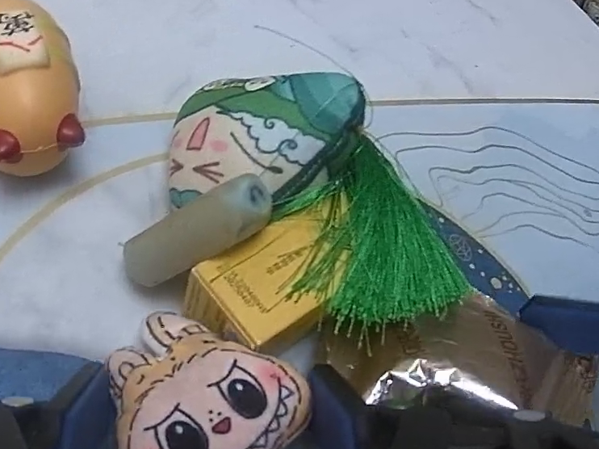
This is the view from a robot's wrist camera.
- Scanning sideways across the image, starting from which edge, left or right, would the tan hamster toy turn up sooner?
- Left
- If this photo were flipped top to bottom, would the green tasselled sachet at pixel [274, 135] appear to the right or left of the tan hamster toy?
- Right
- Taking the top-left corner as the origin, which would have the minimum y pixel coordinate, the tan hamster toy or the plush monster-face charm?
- The tan hamster toy
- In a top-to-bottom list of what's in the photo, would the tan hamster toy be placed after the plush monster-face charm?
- No
